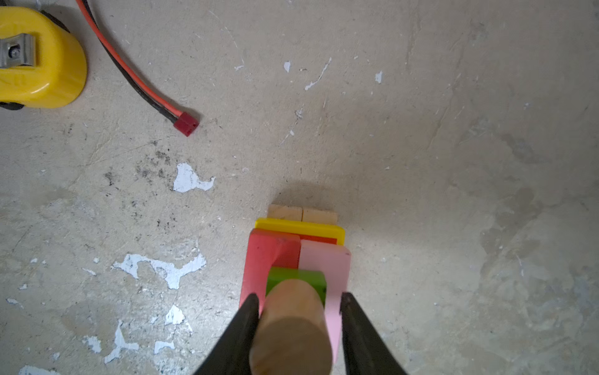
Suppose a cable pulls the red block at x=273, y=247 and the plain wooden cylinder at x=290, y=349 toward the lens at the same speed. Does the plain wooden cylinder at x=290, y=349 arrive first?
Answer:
yes
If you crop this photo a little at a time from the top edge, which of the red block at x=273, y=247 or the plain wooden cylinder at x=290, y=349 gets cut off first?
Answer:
the red block
